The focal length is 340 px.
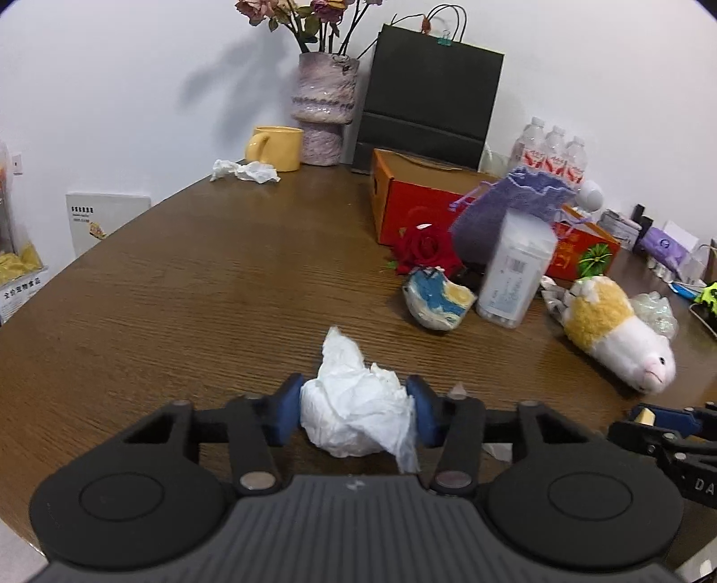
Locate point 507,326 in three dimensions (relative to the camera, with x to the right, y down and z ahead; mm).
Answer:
(123, 21, 251)

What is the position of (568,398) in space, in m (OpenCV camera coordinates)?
(0.147, 0.068, 0.191)

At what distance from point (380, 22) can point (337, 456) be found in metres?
0.80

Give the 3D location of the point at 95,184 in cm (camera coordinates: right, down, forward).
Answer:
(-82.7, -36.8, 77.4)

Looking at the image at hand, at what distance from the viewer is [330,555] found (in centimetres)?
4.0

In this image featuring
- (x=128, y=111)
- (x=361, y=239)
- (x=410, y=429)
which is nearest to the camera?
(x=410, y=429)

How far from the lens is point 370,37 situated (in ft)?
1.87

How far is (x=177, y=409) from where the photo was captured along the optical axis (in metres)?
0.09

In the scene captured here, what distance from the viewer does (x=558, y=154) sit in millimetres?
632

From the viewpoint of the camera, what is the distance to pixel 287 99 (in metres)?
0.66

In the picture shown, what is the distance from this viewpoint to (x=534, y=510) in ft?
0.15

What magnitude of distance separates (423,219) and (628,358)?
9.10 inches

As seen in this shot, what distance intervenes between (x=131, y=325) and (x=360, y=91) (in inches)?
25.74

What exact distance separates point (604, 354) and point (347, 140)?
0.66 meters

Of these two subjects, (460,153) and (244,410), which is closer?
(244,410)

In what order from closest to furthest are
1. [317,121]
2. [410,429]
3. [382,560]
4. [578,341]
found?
[382,560] < [410,429] < [578,341] < [317,121]

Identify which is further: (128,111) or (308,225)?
(128,111)

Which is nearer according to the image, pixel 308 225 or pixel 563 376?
pixel 563 376

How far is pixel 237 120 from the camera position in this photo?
2.268 feet

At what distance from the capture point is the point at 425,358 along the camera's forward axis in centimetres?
20.8

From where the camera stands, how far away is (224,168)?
1.536 ft

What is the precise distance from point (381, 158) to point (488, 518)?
425mm
